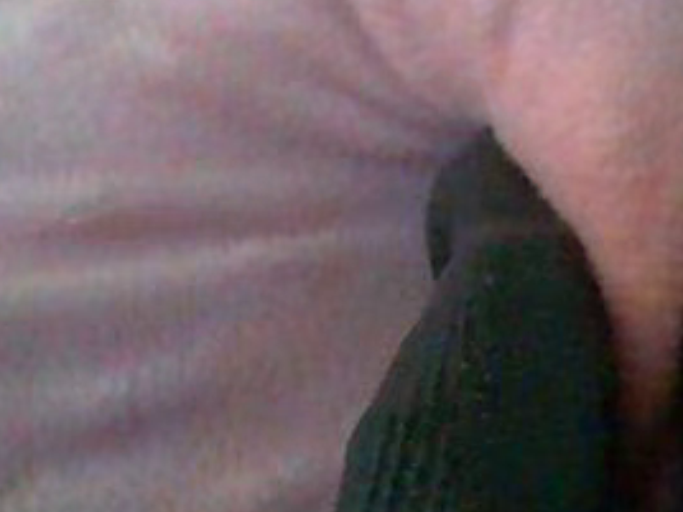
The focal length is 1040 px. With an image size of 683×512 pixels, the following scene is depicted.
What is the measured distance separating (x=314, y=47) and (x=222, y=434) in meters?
0.038

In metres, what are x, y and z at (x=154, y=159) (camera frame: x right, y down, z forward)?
(-0.019, -0.010, 0.109)

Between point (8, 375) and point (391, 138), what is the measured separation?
4.1 centimetres

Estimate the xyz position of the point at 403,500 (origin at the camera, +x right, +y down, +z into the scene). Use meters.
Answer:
(0.004, 0.014, 0.062)

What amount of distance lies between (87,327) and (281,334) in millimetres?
17

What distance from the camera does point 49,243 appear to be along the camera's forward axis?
106mm

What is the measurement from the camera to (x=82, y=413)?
3.77 inches

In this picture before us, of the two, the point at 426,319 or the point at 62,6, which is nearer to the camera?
the point at 426,319

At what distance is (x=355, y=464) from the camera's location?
0.223 feet

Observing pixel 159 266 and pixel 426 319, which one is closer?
pixel 426 319

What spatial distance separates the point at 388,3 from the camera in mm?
98

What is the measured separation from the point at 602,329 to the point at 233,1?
58 mm

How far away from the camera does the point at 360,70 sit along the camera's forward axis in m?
0.104

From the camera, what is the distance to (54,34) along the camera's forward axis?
11.9 centimetres

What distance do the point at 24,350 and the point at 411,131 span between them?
0.041 metres

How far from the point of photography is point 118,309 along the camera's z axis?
0.335 ft

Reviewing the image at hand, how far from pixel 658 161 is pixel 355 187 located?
0.140ft

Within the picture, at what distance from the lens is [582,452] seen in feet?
0.205

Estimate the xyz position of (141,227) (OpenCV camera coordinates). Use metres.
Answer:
(-0.019, -0.003, 0.107)

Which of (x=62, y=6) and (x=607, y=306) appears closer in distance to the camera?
(x=607, y=306)

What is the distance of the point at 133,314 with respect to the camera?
0.102m
